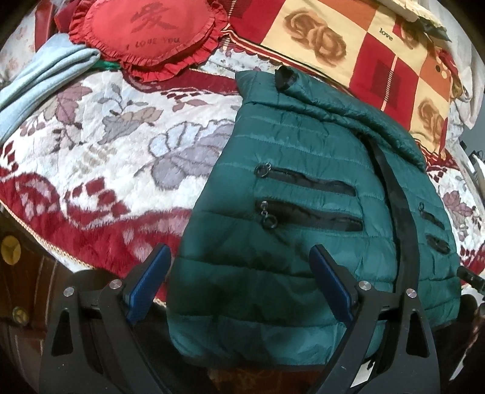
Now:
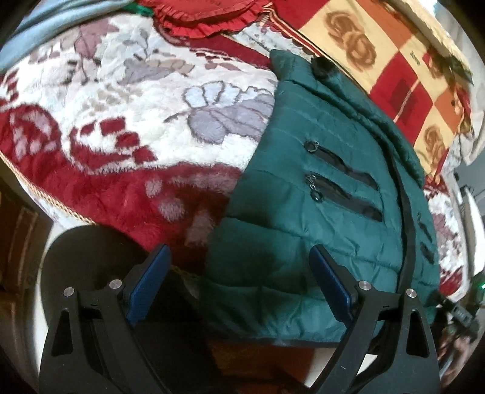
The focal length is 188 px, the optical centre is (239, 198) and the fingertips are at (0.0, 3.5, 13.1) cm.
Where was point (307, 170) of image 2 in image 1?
[258, 197]
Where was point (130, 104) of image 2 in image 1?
[107, 163]
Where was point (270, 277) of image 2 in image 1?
[225, 308]
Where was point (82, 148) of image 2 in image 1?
[75, 209]
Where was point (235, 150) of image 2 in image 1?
[189, 193]
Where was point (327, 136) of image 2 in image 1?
[285, 153]
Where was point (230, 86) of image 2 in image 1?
[192, 125]
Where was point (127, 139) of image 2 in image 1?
[106, 197]
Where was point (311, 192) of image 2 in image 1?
[261, 220]
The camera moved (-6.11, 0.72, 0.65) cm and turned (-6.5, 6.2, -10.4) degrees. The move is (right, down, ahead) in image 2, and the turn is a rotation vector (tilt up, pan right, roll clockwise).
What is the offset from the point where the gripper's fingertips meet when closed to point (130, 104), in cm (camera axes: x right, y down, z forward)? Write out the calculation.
Same point in image 1: (107, 163)
Lens distortion: too large to triangulate
Estimated depth ≈ 17.4 cm
Right of the camera ≈ -13.1 cm
Down from the camera ≈ -11.3 cm
Offset = (right, down, depth) - fingertips = (-13.1, -11.3, 17.4) - (0.0, 3.5, 13.1) = (-13.1, -14.8, 4.3) cm
Would closing now pinch that exact spot? no
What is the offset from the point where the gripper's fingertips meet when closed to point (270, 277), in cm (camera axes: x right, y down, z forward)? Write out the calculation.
Same point in image 1: (225, 308)
Lens distortion: too large to triangulate
Estimated depth ≈ 12.2 cm
Right of the camera ≈ 2.1 cm
Down from the camera ≈ 5.5 cm
Offset = (right, down, depth) - fingertips = (2.1, 5.5, 12.2) - (0.0, 3.5, 13.1) = (2.1, 2.0, -0.9) cm
Would closing now pinch that exact spot? maybe
